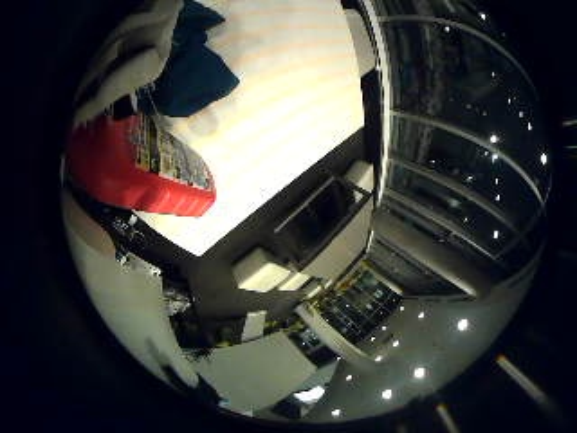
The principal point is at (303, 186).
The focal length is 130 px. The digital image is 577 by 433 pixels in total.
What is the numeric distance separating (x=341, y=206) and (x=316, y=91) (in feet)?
6.926

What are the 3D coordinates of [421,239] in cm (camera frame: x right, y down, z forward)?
(254.9, 132.7, 227.4)

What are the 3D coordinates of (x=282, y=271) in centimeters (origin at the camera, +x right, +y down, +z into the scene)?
(-28.8, 110.4, 142.1)

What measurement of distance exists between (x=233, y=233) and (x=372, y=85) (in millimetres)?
2569

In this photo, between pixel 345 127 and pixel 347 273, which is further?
pixel 347 273

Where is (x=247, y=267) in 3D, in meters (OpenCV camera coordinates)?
(-0.623, 0.948, 1.222)

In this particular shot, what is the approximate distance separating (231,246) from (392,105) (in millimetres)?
2770

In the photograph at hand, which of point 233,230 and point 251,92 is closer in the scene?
point 251,92

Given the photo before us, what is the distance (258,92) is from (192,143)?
0.209 metres

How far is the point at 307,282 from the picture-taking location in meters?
3.158

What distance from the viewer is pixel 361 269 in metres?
5.058

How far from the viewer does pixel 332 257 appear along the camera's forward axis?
4.142 ft

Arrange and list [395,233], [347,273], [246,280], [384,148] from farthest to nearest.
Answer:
[347,273]
[395,233]
[384,148]
[246,280]

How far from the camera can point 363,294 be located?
14.295 ft

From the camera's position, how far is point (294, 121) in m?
0.413

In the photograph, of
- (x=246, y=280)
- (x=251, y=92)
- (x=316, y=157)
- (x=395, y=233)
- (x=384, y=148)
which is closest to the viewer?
(x=251, y=92)

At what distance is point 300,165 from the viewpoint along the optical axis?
0.500 metres

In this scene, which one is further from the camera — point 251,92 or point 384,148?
point 384,148

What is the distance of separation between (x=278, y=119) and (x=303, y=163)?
0.618ft

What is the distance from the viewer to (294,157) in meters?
0.472

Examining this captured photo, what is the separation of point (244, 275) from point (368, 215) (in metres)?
1.531

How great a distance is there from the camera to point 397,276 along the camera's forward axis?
12.077ft

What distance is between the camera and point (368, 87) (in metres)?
1.607
